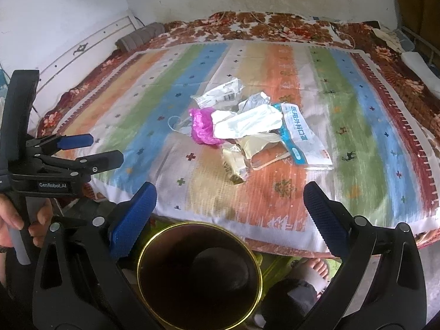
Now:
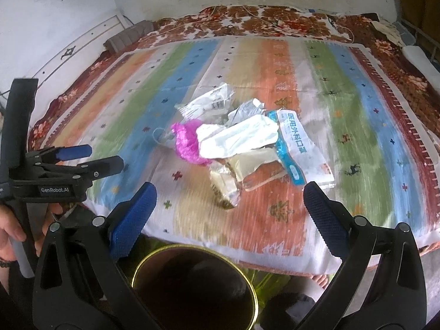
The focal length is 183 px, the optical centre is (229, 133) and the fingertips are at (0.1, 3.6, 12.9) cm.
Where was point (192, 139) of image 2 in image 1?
[207, 123]
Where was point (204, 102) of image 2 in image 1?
[217, 94]
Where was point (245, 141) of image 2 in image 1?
[253, 125]
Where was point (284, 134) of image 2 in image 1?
[287, 123]
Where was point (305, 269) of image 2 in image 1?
[307, 246]
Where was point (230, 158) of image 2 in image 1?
[240, 140]
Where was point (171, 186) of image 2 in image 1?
[185, 166]
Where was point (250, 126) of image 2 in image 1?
[258, 113]
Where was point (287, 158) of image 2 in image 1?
[289, 143]
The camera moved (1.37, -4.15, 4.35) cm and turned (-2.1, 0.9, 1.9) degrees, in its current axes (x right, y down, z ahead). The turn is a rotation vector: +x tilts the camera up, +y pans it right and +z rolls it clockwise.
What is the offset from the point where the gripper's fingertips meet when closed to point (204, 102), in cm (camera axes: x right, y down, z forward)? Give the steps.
Match in image 1: (217, 94)
Lens distortion: small
Without the rotation = (217, 94) rotated by (2.1, -0.9, -1.9) degrees = (213, 87)
Shift in y = 87 - 102 = -15 px
Pixels from centre = 87 - 133 = -46 px
Depth = (focal length × move down - pixels from centre × move ahead) / shift = (183 × (-4.15) - (-46) × 4.35) / (-15) = (-759.45 - (-200.1)) / (-15) = -559.35 / (-15) = 37.3 cm
Right of the camera ≈ -5.1 cm
Down from the camera ≈ -6.5 cm
From the fingertips = (right, down, depth) - fingertips = (-5.1, -6.5, 37.3) - (0.1, 3.6, 12.9) = (-5.2, -10.1, 24.4) cm
Between the fingers? no
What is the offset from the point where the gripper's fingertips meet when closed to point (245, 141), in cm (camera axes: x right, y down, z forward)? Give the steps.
Match in image 1: (253, 125)
Lens distortion: small
Without the rotation = (253, 125) rotated by (2.1, -0.9, -1.9) degrees = (250, 118)
Shift in y = 118 - 141 = -23 px
Pixels from centre = 118 - 133 = -15 px
Depth = (focal length × move down - pixels from centre × move ahead) / shift = (183 × (-4.15) - (-15) × 4.35) / (-23) = (-759.45 - (-65.25)) / (-23) = -694.2 / (-23) = 30.2 cm
Right of the camera = (x - centre x) × depth / focal length = (245 - 229) × 30.2 / 183 = 2.6 cm
Down from the camera = (y - centre y) × depth / focal length = (141 - 133) × 30.2 / 183 = 1.3 cm
From the fingertips = (right, down, depth) - fingertips = (2.6, 1.3, 30.2) - (0.1, 3.6, 12.9) = (2.5, -2.3, 17.3) cm
Between the fingers? no
